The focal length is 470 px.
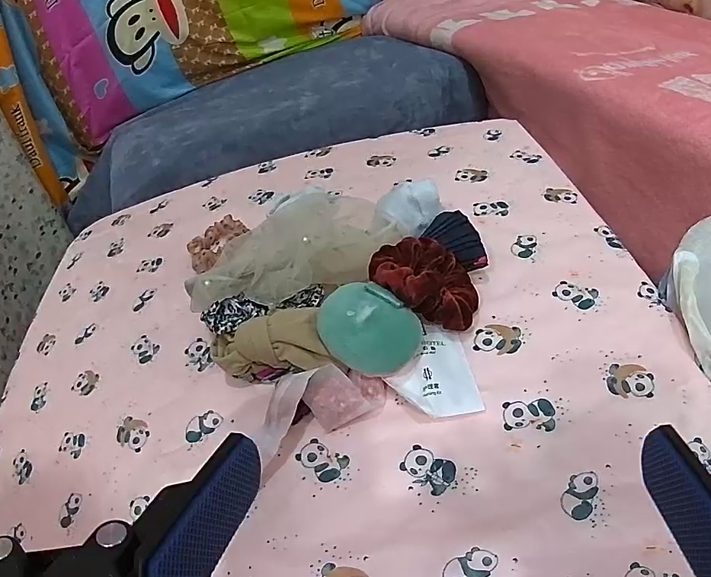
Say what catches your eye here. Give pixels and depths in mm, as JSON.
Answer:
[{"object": "teal round pouch", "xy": [368, 329], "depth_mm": 304}, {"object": "dark red scrunchie", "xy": [424, 278], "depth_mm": 320}, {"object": "panda-print table", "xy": [446, 524], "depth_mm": 246}, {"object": "pink packet", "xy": [344, 402], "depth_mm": 306}, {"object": "white sachet", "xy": [438, 384], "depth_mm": 303}]

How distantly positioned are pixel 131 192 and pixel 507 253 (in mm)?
610

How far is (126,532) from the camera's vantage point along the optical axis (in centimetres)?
7.3

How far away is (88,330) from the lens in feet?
1.50

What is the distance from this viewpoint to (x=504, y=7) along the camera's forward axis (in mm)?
877

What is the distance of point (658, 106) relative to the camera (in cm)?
47.2

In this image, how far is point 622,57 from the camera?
0.60 metres

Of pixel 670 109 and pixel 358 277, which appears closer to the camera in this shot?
pixel 358 277

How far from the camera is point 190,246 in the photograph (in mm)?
486

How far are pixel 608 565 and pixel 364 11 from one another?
1243 millimetres

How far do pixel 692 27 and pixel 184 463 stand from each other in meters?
1.16

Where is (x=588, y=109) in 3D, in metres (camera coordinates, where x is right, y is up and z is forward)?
(0.318, 0.257, 0.567)

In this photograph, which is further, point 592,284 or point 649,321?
point 592,284

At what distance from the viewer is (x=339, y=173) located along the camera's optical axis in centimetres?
55.2

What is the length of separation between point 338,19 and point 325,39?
0.06m

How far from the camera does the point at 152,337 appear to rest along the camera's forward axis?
42.2 cm

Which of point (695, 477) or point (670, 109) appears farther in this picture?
point (670, 109)

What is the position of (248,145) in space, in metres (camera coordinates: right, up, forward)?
(-0.183, 0.235, 0.742)
